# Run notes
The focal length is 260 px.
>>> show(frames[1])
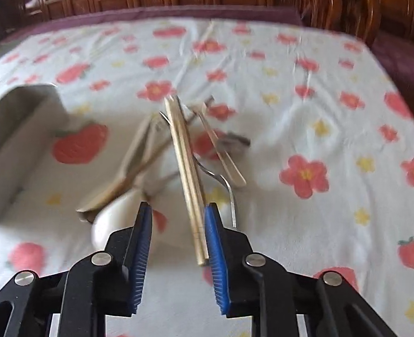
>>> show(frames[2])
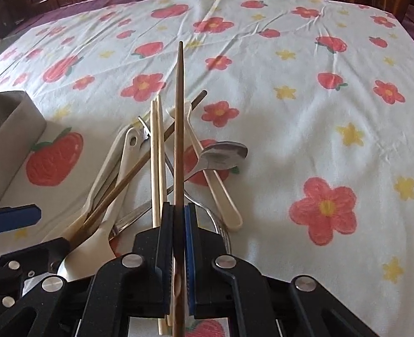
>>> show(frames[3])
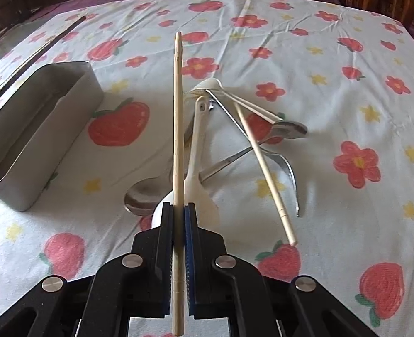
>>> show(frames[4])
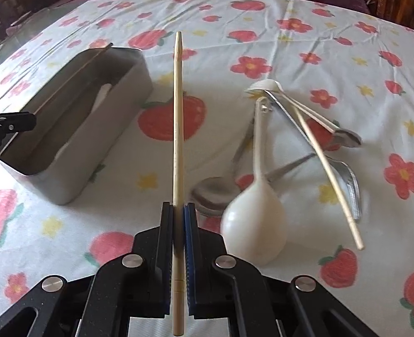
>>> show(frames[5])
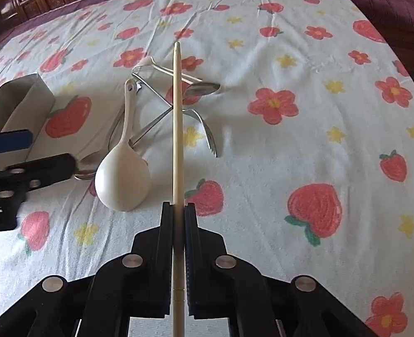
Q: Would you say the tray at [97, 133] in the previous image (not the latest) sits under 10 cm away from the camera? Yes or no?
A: No
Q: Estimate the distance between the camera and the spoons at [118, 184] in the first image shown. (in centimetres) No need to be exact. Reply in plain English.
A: Seen from the camera, the spoons at [118, 184] in the first image shown lies at a depth of 24 cm.
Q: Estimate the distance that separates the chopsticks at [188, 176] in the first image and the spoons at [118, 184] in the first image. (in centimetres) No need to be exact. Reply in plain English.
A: The spoons at [118, 184] in the first image lies at a distance from the chopsticks at [188, 176] in the first image of about 7 cm.
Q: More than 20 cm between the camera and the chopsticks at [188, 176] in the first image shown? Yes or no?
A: Yes
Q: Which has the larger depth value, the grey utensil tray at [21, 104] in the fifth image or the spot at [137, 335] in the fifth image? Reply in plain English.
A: Comparing the spot at [137, 335] in the fifth image and the grey utensil tray at [21, 104] in the fifth image, the more distant object is the grey utensil tray at [21, 104] in the fifth image.
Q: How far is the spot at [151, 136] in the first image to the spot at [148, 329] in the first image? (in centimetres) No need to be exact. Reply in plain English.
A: The estimated distance from the spot at [148, 329] in the first image to the spot at [151, 136] in the first image is 21 cm.
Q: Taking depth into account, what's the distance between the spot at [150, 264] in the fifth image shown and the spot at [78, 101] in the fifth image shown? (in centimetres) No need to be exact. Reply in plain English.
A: The spot at [150, 264] in the fifth image shown and the spot at [78, 101] in the fifth image shown sit about 33 cm from each other.
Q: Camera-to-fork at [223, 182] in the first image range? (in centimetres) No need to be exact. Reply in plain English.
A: The estimated depth of the fork at [223, 182] in the first image from the camera is 26 cm.
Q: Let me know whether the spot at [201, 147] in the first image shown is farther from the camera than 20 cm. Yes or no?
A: Yes
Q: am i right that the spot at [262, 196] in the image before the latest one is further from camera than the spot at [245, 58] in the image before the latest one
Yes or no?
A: No
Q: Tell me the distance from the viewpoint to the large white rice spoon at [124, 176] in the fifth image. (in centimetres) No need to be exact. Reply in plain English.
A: The estimated depth of the large white rice spoon at [124, 176] in the fifth image from the camera is 22 cm.
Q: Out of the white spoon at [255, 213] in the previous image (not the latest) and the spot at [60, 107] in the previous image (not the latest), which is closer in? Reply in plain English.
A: Of the white spoon at [255, 213] in the previous image (not the latest) and the spot at [60, 107] in the previous image (not the latest), the shallower in depth is the white spoon at [255, 213] in the previous image (not the latest).
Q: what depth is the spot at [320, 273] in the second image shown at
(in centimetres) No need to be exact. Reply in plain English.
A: The range from the camera to the spot at [320, 273] in the second image shown is 15 cm.
